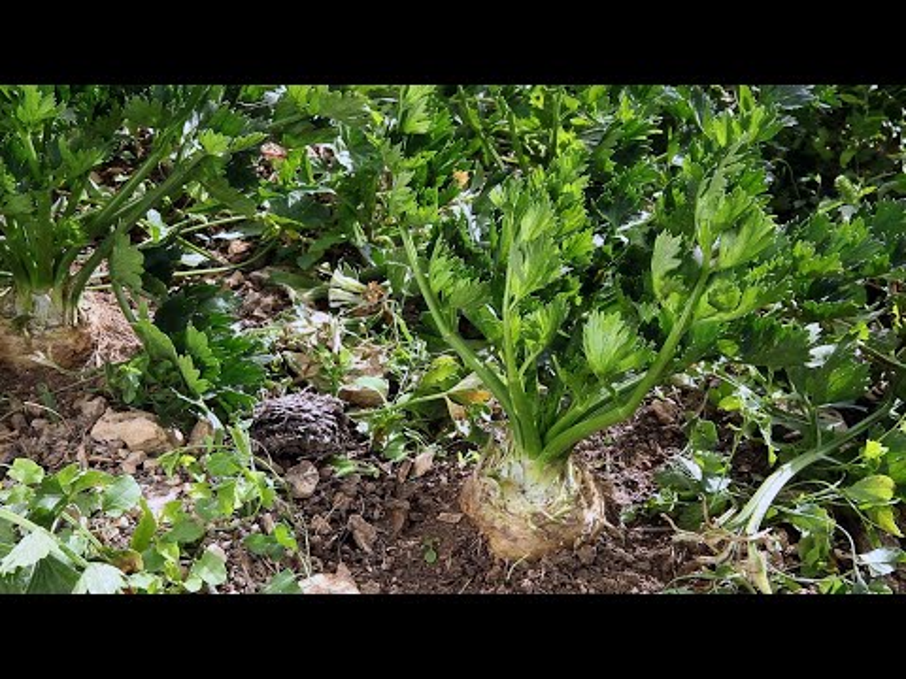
Give an estimate of the overall length of the celery plant at (587, 321). (Unit: cm)
From one end to the other, the celery plant at (587, 321) is roughly 38 centimetres.
real length of the small stone at (133, 430) (cm)?
Measured along its longest side, the small stone at (133, 430) is about 7 centimetres.
What's the distance from my viewpoint to the celery plant at (587, 321) (cm)?
From where the picture was taken, the celery plant at (587, 321) is about 159 centimetres away.
